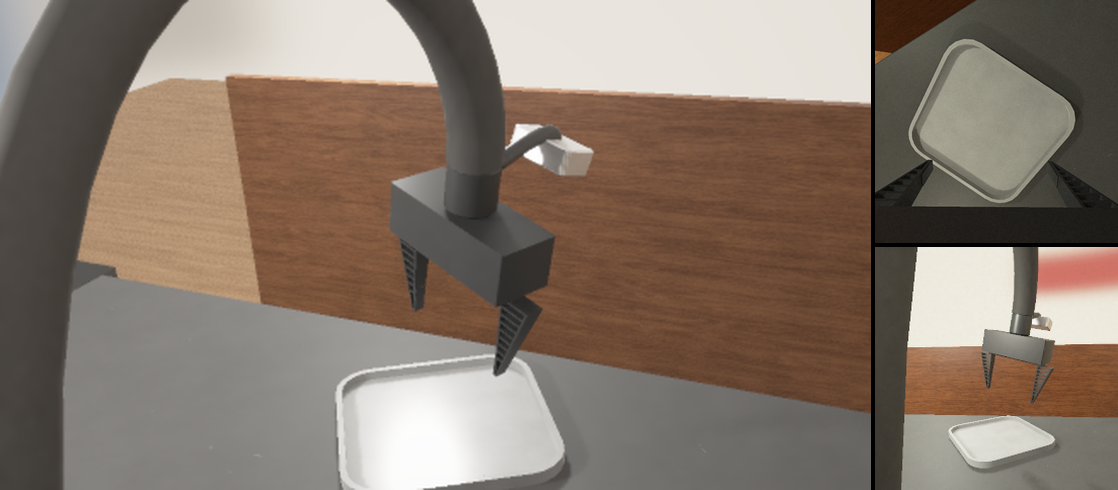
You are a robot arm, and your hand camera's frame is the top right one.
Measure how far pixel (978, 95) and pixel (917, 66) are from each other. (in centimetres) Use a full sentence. The estimated distance from pixel (917, 66) to pixel (978, 95) is 10.5 centimetres.
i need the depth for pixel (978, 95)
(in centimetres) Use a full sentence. The estimated depth of pixel (978, 95) from the camera is 26.4 centimetres.
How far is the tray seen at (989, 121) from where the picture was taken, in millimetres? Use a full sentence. The z-distance from the camera to the tray seen at (989, 121) is 273 millimetres.
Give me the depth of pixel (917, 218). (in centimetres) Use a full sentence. Pixel (917, 218) lies at roughly 6.9 centimetres from the camera.
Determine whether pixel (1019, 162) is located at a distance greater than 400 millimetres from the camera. no
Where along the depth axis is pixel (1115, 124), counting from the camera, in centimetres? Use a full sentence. From the lens, pixel (1115, 124) is about 24.7 centimetres away.
